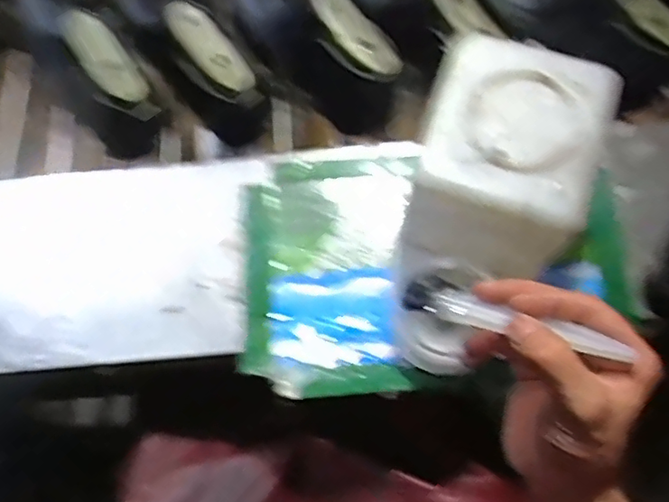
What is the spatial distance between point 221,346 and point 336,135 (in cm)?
27.8

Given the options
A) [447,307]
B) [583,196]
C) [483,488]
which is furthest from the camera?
[483,488]

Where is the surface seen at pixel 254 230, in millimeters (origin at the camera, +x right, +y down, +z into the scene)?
(-82, -21, 602)

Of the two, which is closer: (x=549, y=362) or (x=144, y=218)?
(x=549, y=362)

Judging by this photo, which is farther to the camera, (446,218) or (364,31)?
(364,31)

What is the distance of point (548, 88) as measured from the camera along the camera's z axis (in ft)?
1.515

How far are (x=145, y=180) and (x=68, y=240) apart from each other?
0.346 feet

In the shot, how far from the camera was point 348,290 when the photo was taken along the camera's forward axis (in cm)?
58.4

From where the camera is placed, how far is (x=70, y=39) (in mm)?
610

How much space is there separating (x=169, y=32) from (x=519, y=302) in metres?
0.456

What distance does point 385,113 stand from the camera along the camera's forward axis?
0.677m

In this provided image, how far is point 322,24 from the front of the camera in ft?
2.035

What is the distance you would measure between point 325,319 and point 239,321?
0.083m

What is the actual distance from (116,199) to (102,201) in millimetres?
17

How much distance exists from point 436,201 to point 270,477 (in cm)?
33.4

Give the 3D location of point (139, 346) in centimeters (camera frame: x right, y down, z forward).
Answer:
(-19.0, 9.3, 57.6)

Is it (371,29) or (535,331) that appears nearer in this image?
(535,331)

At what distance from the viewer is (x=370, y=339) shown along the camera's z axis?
0.564 metres

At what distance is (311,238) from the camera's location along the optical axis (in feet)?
1.971

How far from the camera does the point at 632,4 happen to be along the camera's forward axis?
630mm

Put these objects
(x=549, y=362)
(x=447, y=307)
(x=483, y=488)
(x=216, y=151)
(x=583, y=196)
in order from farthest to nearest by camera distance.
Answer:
1. (x=216, y=151)
2. (x=483, y=488)
3. (x=583, y=196)
4. (x=447, y=307)
5. (x=549, y=362)

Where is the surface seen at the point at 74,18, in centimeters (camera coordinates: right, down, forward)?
(-27.4, -24.5, 62.5)

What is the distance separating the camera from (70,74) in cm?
61.7
